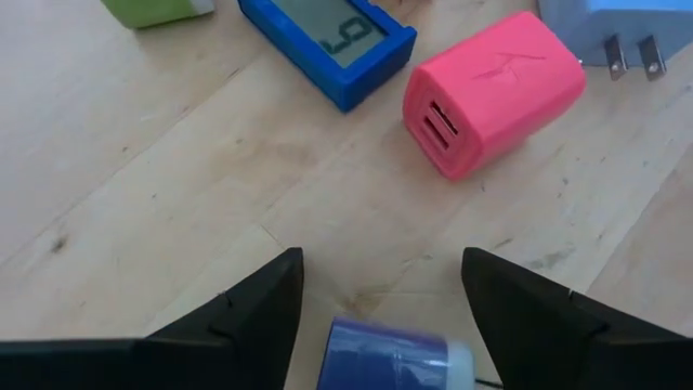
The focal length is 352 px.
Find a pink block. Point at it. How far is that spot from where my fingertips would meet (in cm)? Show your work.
Where the fingertips would meet: pixel (382, 260), depth ≈ 11.0 cm
Pink block: pixel (493, 92), depth ≈ 9.1 cm
Forward = object depth - fingertip depth = 9.1 - 11.0 = -1.9 cm
Right of the fingertips ≈ 2.8 cm
Down from the fingertips ≈ -4.7 cm
Distance = sqrt(forward^2 + right^2 + down^2) = sqrt((-1.9)^2 + 2.8^2 + (-4.7)^2) = 5.8 cm
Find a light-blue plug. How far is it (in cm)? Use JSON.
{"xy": [607, 31], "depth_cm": 11.7}
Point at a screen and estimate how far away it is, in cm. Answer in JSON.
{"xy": [332, 40], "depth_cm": 11.5}
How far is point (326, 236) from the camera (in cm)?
11.1
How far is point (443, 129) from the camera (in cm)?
10.1
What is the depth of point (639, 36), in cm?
11.8
